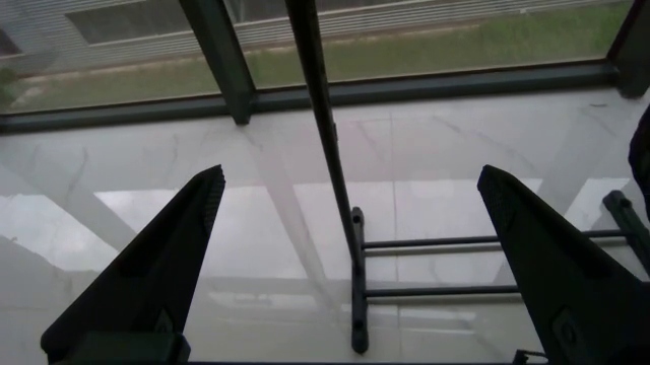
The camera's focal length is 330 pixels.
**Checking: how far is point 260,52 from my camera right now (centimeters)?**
approx. 138.8 cm

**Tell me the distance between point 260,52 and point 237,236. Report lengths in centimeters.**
approx. 77.9 cm

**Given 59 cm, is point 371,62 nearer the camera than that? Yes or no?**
no

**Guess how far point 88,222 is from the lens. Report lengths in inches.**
approx. 49.9 in

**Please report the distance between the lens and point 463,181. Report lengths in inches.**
approx. 44.9 in

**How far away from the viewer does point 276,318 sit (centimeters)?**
approx. 92.2 cm

